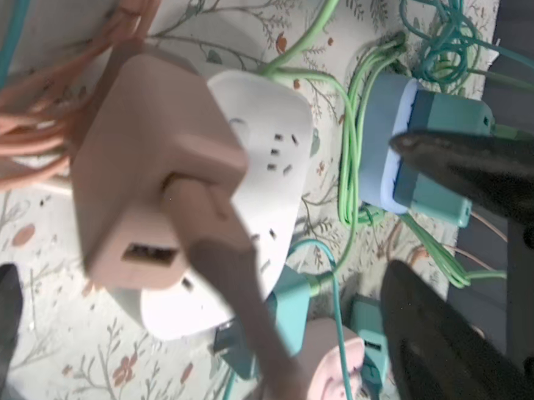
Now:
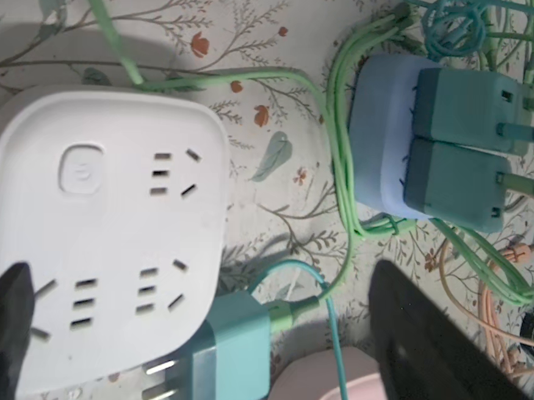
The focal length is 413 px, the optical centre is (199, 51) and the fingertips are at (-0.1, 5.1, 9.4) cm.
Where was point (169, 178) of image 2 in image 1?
[279, 157]
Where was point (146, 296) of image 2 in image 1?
[252, 258]
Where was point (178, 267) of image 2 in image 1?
[271, 235]
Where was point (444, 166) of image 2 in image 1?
[430, 171]
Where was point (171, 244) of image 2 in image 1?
[270, 214]
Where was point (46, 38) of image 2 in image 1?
[189, 16]
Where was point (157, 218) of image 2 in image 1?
[267, 191]
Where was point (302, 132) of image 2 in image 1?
[327, 130]
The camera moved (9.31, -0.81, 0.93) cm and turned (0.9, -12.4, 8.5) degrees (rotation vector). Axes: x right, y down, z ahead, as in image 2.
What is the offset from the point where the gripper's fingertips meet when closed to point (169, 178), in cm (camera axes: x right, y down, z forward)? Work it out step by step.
Match in image 1: (279, 157)
Lens distortion: small
Corrected for the turn = (279, 157) rotated by (-0.9, 12.4, -8.5) degrees = (395, 151)
Shift in x = 395 - 169 = 226 px
Pixels from centre = 395 - 199 = 196 px
Depth = (focal length * move right - pixels from centre * move ahead) / shift = (413 * 9.31 - 196 * 0.93) / 226 = (3845.03 - 182.28) / 226 = 3662.75 / 226 = 16.2 cm
Right of the camera: about -1.2 cm
Down from the camera: about 4.7 cm
Offset = (right, down, depth) - fingertips = (-1.2, 4.7, 16.2) - (-0.1, 5.1, 9.4) = (-1.1, -0.4, 6.8) cm
Between the fingers? no
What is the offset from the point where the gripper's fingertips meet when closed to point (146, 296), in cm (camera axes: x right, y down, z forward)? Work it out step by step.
Match in image 1: (252, 258)
Lens distortion: small
Corrected for the turn = (252, 258) rotated by (-0.9, 12.4, -8.5) degrees = (381, 262)
Shift in x = 381 - 146 = 235 px
Pixels from centre = 381 - 199 = 182 px
Depth = (focal length * move right - pixels from centre * move ahead) / shift = (413 * 9.31 - 182 * 0.93) / 235 = (3845.03 - 169.26) / 235 = 3675.77 / 235 = 15.6 cm
Right of the camera: about -2.0 cm
Down from the camera: about 8.7 cm
Offset = (right, down, depth) - fingertips = (-2.0, 8.7, 15.6) - (-0.1, 5.1, 9.4) = (-1.9, 3.6, 6.2) cm
Between the fingers? no
